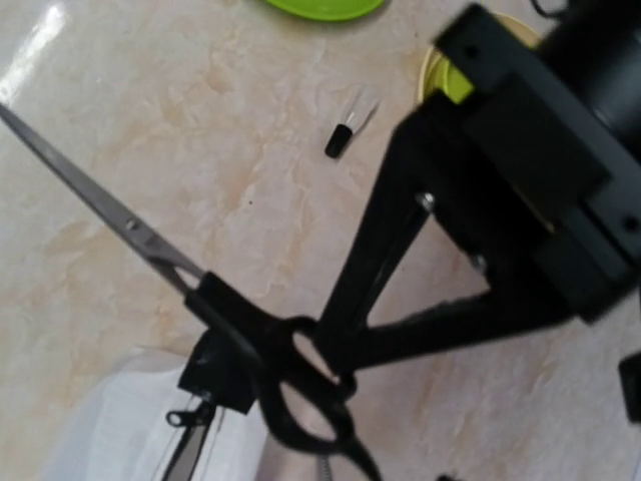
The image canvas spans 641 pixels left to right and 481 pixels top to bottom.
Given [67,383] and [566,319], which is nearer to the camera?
[566,319]

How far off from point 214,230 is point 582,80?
23.9 centimetres

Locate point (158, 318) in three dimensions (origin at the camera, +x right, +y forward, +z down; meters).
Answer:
(-0.091, 0.289, 0.045)

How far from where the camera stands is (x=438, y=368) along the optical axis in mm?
371

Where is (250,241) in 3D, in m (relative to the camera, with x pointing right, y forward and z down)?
(-0.040, 0.316, 0.000)

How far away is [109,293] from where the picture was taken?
27.8 centimetres

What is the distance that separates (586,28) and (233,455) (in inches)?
7.65

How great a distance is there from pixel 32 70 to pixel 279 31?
0.532ft

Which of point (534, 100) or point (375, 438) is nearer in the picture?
point (534, 100)

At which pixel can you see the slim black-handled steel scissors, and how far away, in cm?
[130, 224], 13.3 cm

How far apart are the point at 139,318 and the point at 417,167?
0.210m

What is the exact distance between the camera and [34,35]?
26.7 centimetres

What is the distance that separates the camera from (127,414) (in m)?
0.200

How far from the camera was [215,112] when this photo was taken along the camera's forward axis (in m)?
0.312

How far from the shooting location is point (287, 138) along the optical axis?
0.332 metres

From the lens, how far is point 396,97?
0.372 meters

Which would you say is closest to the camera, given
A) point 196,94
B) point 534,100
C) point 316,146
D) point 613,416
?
point 534,100

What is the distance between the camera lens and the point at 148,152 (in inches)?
11.52
